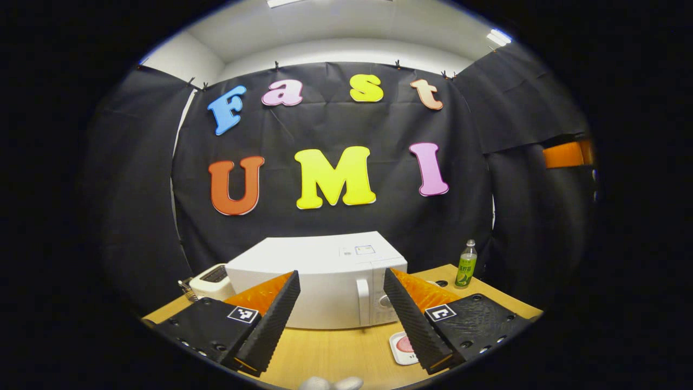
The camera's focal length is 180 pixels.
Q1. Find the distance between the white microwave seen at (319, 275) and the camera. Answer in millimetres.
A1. It's about 301 mm away.

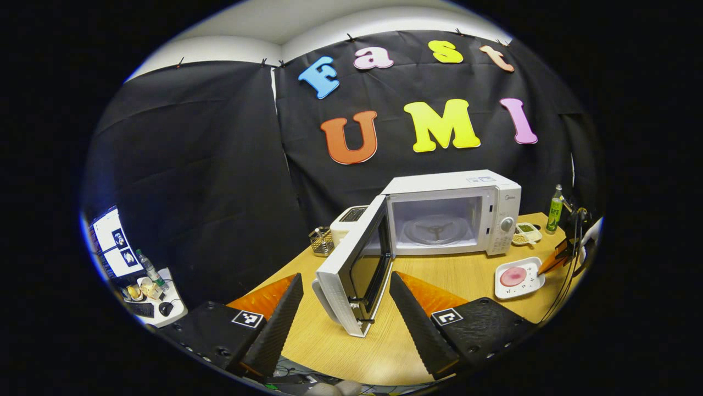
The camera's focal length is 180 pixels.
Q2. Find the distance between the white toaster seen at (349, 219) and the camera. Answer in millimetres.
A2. It's about 584 mm away.

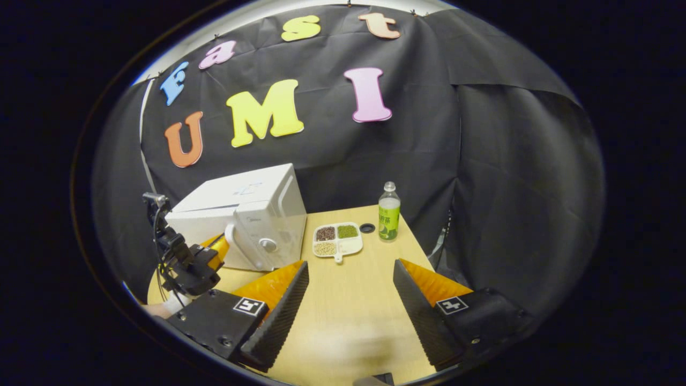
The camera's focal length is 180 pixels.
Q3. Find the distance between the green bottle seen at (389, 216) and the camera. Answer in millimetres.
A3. It's about 455 mm away.

